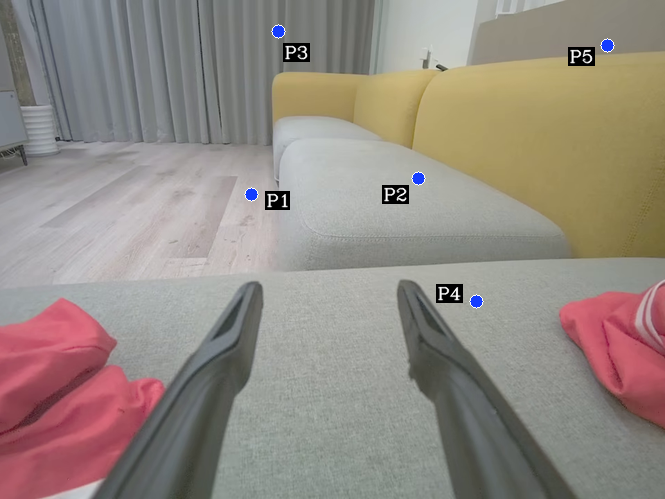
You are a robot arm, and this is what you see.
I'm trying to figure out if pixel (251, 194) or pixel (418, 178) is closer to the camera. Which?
pixel (418, 178)

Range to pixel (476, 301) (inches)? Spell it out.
thirteen inches

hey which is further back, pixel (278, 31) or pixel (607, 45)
pixel (278, 31)

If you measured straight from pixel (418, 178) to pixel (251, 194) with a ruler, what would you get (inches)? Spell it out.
forty-eight inches

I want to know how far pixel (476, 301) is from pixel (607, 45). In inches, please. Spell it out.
forty-four inches

